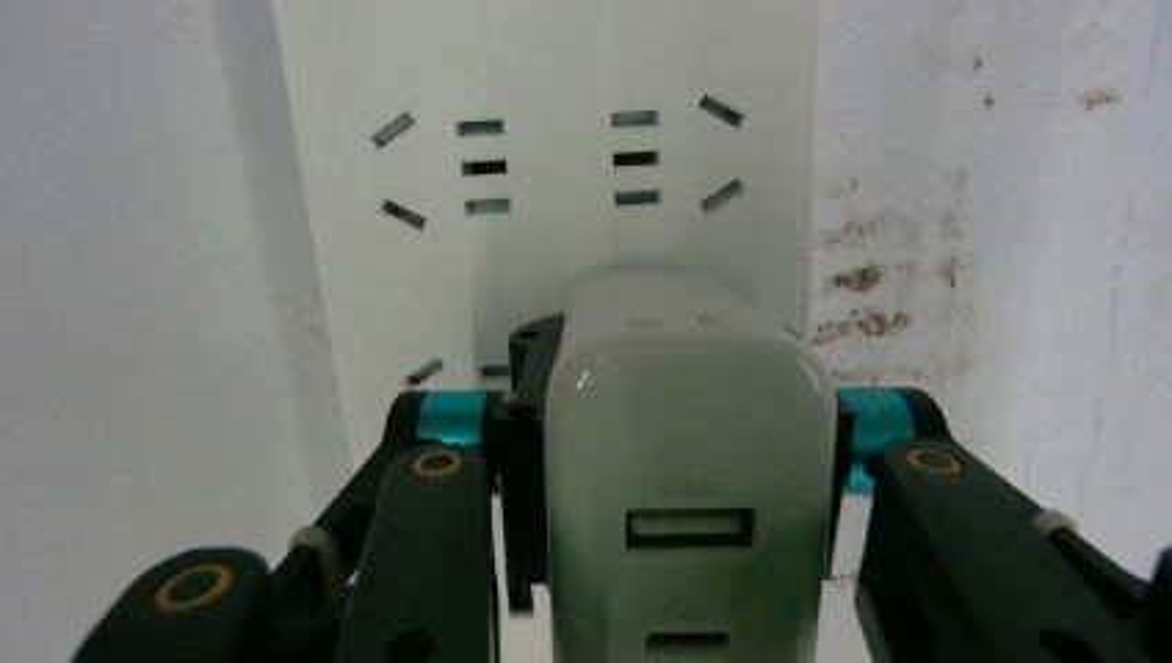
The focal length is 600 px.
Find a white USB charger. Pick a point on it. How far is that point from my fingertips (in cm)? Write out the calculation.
Where the fingertips would meet: pixel (632, 365), depth ≈ 11.2 cm
White USB charger: pixel (684, 468), depth ≈ 6.1 cm
Ahead = object depth - fingertip depth = 6.1 - 11.2 = -5.1 cm
Right of the fingertips ≈ 0.1 cm
Down from the fingertips ≈ 0.7 cm
Distance = √(ahead² + right² + down²) = √((-5.1)² + 0.1² + 0.7²) = 5.1 cm
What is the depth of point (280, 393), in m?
0.140
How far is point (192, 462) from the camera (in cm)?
14.4
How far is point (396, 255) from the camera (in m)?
0.103
